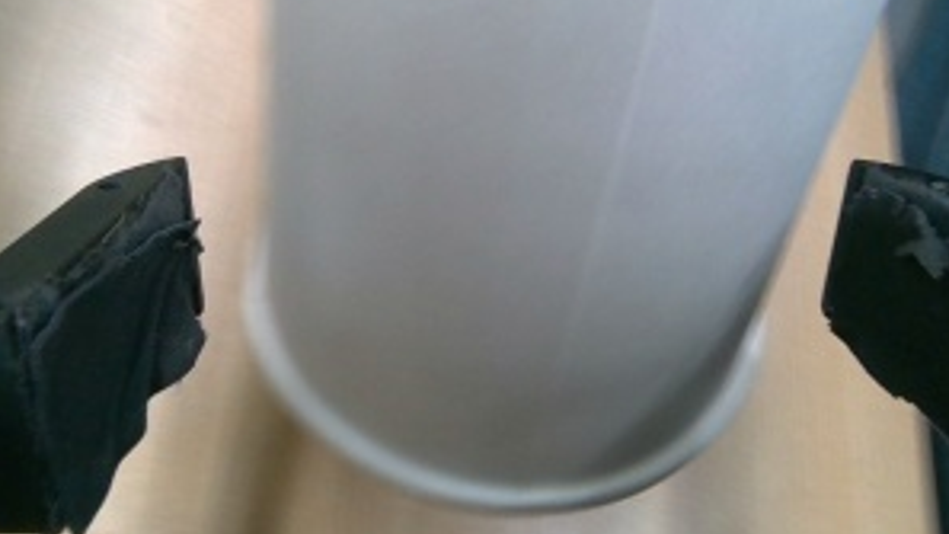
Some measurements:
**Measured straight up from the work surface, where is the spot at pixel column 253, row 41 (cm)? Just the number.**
0.0

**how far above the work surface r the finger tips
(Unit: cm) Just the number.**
5.4

